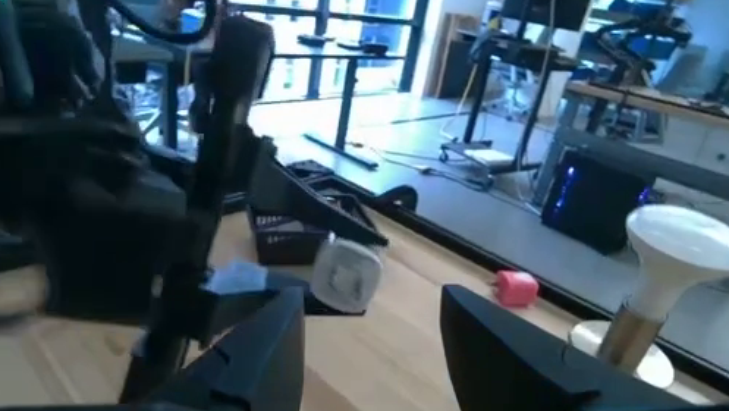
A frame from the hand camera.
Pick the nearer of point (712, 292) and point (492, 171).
Point (712, 292)
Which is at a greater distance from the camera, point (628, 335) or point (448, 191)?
Point (448, 191)
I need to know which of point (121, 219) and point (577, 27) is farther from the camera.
Point (577, 27)
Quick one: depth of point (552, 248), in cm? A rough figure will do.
Approx. 265 cm
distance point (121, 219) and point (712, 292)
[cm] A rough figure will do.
Approx. 306 cm
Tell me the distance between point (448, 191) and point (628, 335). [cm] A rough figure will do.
Approx. 273 cm
